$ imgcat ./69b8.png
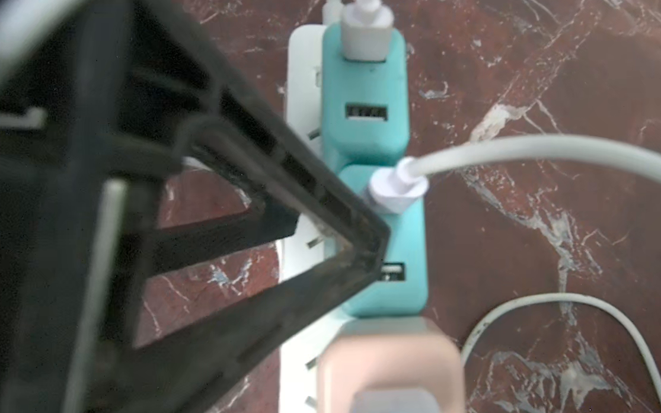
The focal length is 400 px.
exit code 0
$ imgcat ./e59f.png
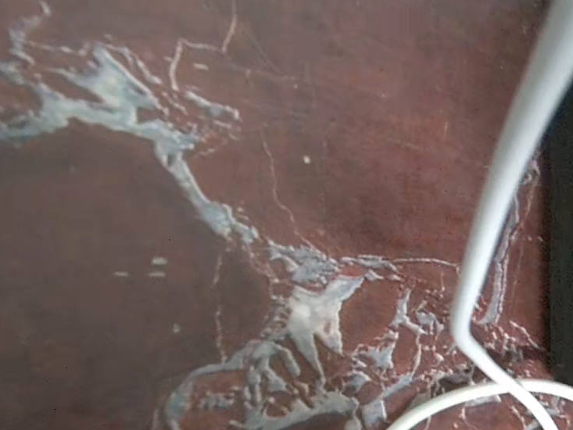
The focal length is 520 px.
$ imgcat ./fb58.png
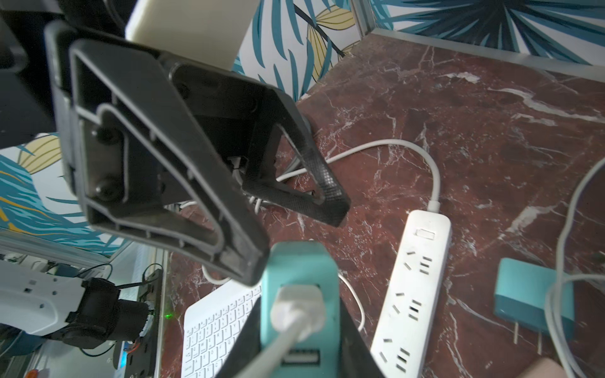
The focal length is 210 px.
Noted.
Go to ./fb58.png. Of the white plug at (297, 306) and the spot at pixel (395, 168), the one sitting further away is the spot at pixel (395, 168).
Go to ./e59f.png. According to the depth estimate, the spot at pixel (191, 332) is 4.7 inches from the camera.
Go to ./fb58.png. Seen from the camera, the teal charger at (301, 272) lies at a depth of 2.7 inches.
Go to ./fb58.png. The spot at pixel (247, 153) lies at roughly 5.7 inches from the camera.
